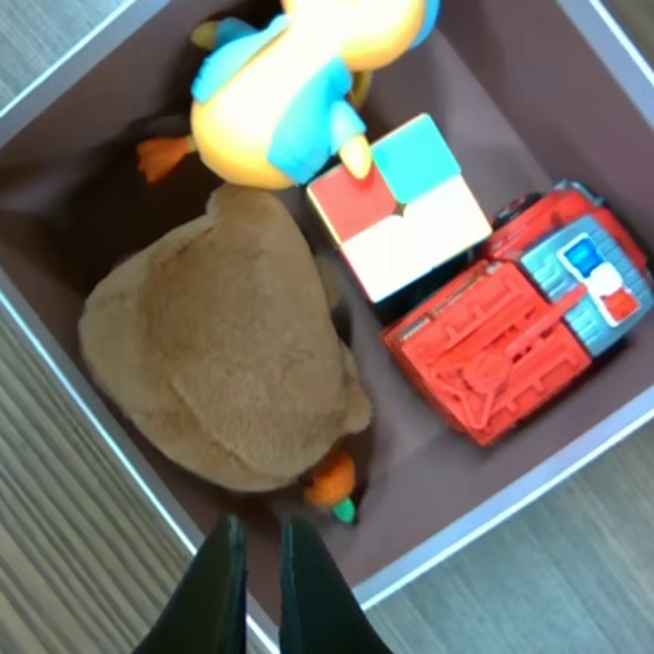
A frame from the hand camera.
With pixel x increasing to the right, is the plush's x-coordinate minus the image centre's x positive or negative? negative
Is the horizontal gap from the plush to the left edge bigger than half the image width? no
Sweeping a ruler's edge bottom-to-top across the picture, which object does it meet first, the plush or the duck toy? the plush
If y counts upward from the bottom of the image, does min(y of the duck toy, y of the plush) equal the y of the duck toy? no
